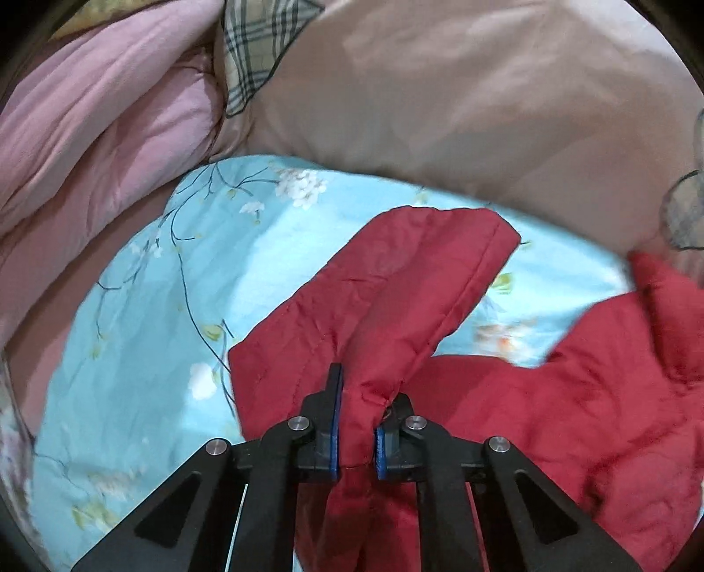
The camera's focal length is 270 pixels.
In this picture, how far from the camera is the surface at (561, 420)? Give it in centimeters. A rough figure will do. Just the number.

13

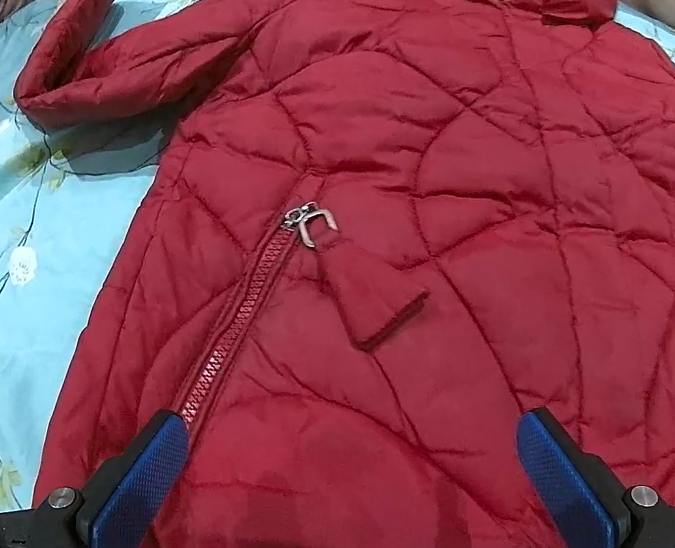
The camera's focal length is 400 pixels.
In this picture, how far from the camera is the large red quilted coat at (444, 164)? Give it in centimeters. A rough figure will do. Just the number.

23

